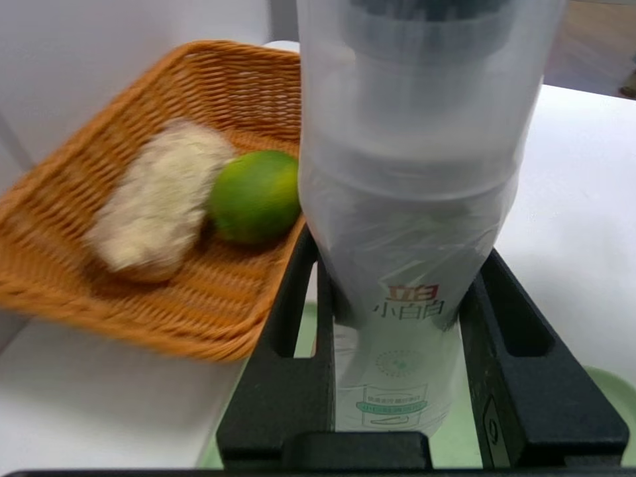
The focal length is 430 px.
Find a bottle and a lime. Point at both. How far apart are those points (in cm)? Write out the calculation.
Bottle: at (410, 199), depth ~ 9.7 cm
Lime: at (256, 195), depth ~ 30.2 cm
Difference in the image plane ~ 8.6 cm
Depth difference = 30.2 - 9.7 = 20.5 cm
Straight-line distance = sqrt(difference in the image plane**2 + depth difference**2) = sqrt(8.6**2 + 20.5**2) = 22.2 cm
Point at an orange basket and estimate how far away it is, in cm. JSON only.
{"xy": [131, 291], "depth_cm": 31.1}
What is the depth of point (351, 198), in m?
0.102
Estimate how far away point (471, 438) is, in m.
0.265
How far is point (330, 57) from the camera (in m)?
0.090
